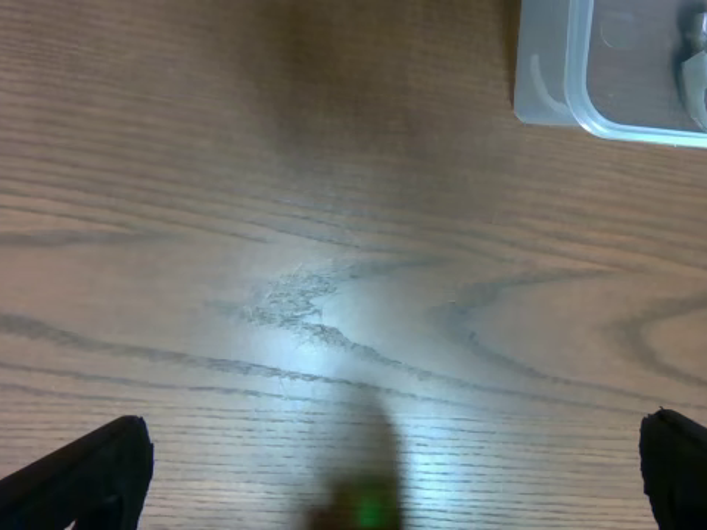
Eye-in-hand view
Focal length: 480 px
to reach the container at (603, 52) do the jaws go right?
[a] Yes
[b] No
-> [a] Yes
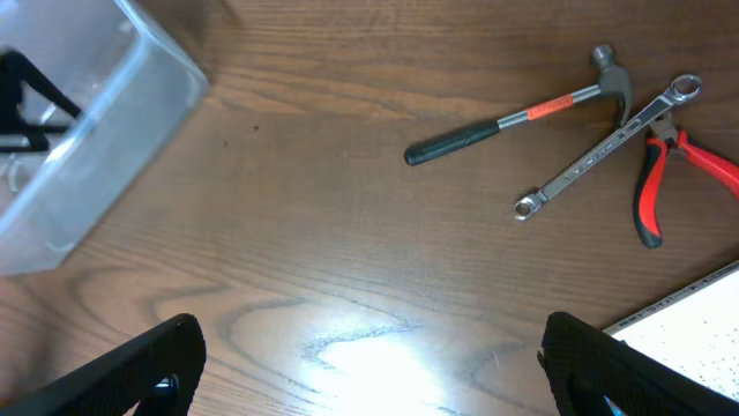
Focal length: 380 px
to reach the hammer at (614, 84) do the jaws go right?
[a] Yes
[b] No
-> [a] Yes
